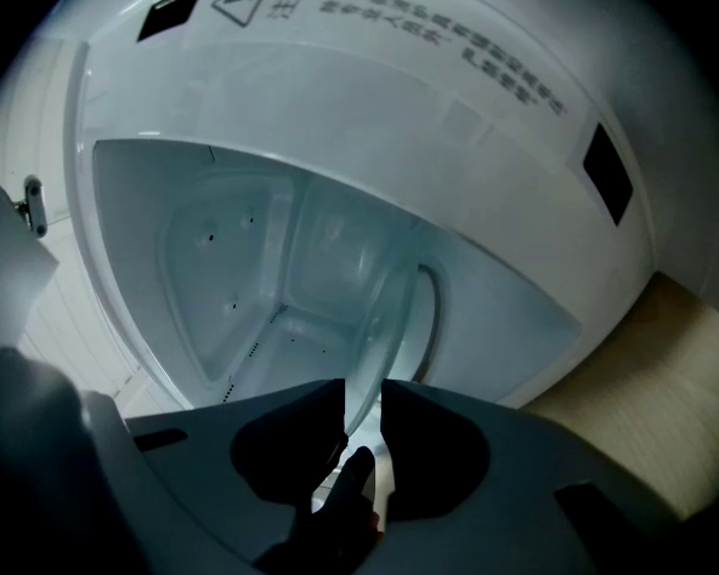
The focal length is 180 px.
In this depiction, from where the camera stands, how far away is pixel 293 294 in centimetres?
35.6

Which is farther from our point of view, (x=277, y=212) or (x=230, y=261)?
(x=277, y=212)

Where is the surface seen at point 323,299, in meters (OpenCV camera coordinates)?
(-0.068, 0.022, 0.345)

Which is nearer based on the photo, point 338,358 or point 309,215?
point 309,215

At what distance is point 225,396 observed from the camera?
7.40 inches

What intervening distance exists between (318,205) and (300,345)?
244 millimetres

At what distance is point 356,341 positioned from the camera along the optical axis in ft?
1.105

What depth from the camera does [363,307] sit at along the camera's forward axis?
321mm

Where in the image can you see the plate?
[386, 316]

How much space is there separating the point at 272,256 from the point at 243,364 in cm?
17.3

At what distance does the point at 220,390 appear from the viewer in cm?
17.6

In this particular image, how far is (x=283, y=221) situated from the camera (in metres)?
0.250

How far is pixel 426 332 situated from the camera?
0.151 meters

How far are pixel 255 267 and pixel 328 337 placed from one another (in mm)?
195

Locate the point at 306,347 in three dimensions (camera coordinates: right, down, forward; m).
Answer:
(-0.098, 0.112, 0.327)

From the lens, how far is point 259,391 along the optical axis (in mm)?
224

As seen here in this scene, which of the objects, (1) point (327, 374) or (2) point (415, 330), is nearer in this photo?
(2) point (415, 330)
